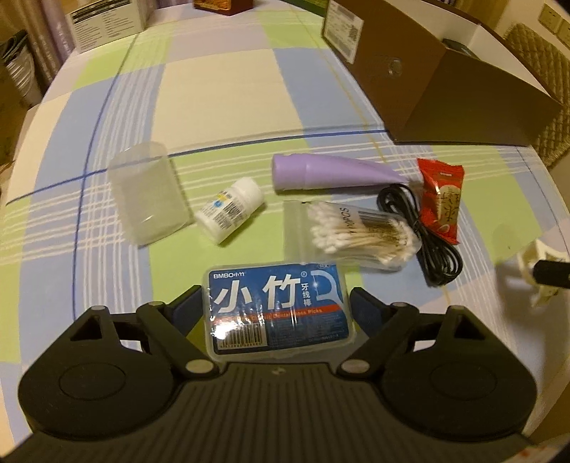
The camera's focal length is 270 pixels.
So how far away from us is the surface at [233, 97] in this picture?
25.7 cm
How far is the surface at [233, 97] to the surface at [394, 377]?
28.0 cm
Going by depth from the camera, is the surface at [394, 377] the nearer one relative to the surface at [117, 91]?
Yes
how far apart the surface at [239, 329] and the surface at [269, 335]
1.6 cm
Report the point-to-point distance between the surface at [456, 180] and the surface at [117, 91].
38.2 cm
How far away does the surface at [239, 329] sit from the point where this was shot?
12.8 cm
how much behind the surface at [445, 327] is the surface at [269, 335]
5.6 cm
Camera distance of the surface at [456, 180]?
19.0 cm
